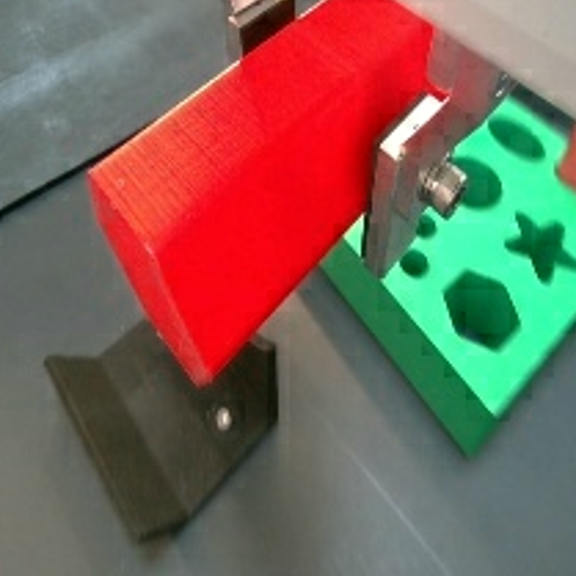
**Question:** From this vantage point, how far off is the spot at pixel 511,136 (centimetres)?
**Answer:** The camera is 40.2 centimeters from the spot at pixel 511,136.

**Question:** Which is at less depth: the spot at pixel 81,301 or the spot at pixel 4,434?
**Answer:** The spot at pixel 4,434 sits closer.

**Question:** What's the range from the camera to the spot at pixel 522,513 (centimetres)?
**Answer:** Its depth is about 27.8 centimeters.

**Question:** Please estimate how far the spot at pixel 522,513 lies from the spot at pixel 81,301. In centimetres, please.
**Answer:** Roughly 35.0 centimeters in a straight line.

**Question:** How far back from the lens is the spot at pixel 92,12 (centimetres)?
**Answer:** The camera is 44.1 centimeters from the spot at pixel 92,12.

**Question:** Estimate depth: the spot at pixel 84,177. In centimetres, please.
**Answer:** Depth: 43.4 centimeters.

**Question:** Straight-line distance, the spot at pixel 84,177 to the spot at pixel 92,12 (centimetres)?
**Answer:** Approximately 13.1 centimeters.

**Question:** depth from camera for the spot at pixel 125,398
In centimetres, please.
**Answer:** 31.2 centimeters from the camera.

